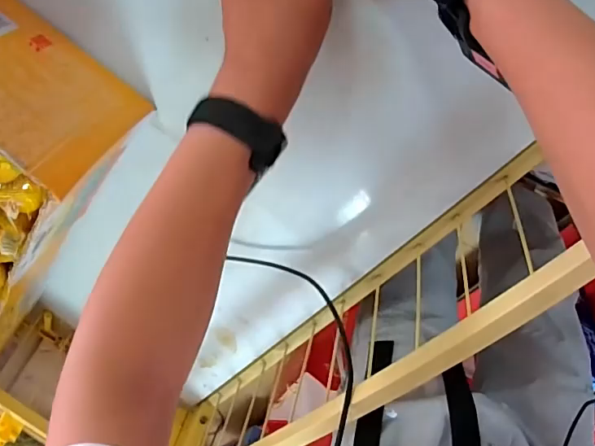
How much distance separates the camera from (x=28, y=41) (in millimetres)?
405

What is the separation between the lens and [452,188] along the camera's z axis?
1.534 feet

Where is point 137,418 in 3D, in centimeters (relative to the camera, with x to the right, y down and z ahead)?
(-8.7, 10.3, 24.4)

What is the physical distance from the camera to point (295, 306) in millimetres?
594

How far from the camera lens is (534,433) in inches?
19.18

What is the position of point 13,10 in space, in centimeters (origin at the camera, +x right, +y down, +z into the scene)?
(-28.3, -22.1, 41.2)

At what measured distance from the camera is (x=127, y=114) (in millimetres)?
458

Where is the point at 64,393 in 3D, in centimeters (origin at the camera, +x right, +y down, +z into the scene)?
(-13.7, 9.5, 25.6)

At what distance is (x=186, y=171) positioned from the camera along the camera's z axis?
28.0 cm

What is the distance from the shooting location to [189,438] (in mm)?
719

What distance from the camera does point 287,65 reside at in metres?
0.334

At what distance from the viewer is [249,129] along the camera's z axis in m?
0.320

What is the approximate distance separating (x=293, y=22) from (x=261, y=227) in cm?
25.2
